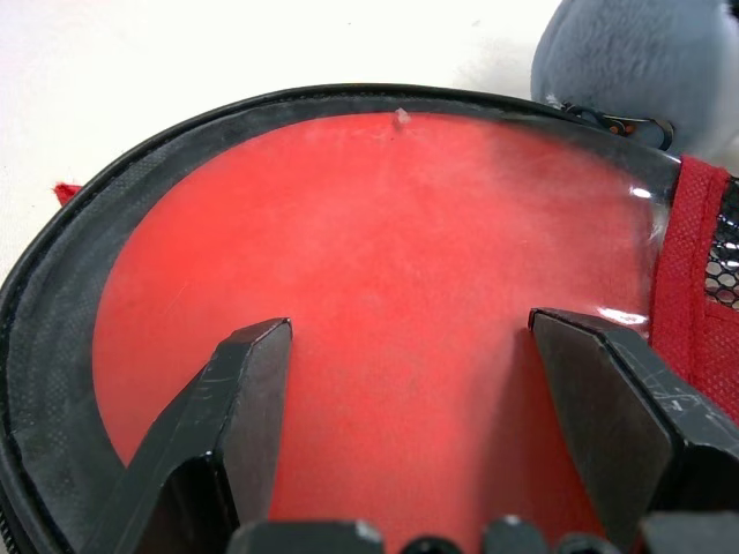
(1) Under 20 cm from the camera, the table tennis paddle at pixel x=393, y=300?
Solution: yes
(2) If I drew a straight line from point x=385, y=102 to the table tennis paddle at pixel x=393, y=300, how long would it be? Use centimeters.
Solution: 8.2 cm
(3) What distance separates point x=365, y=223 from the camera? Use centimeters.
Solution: 13.1 cm
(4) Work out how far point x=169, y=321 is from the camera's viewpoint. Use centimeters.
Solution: 10.9 cm
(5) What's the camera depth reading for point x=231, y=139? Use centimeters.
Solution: 14.8 cm
